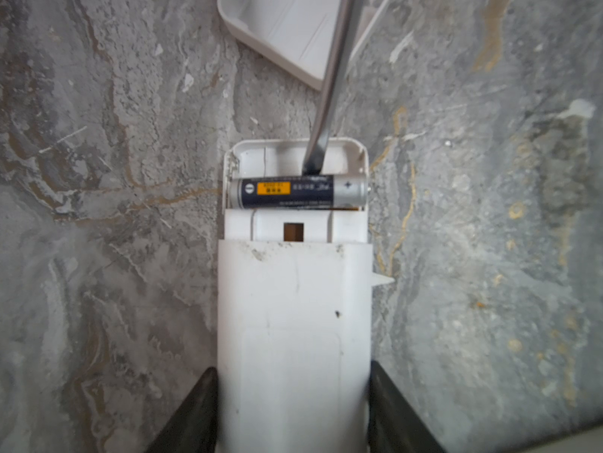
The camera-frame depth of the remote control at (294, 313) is 8.1 centimeters.
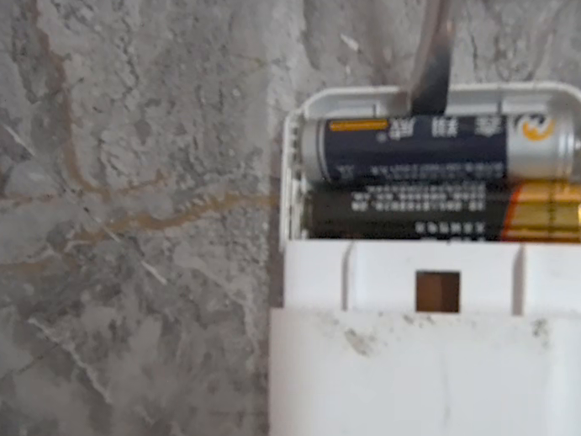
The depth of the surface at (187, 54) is 12.0 centimeters.
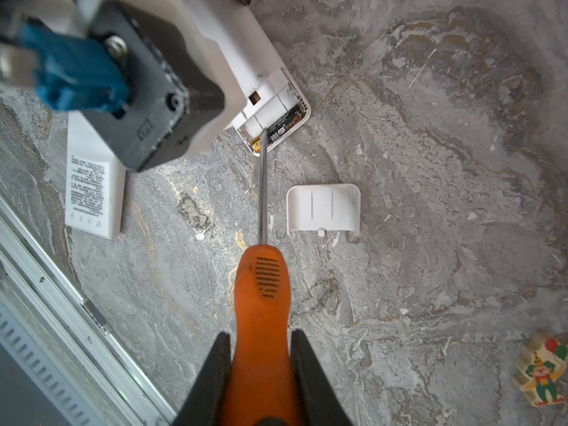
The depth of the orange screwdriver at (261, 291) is 8.7 centimeters.
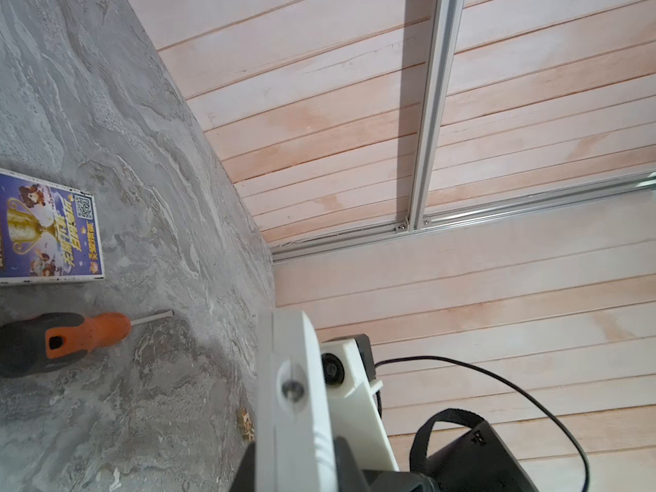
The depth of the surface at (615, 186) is 90.7 centimeters.
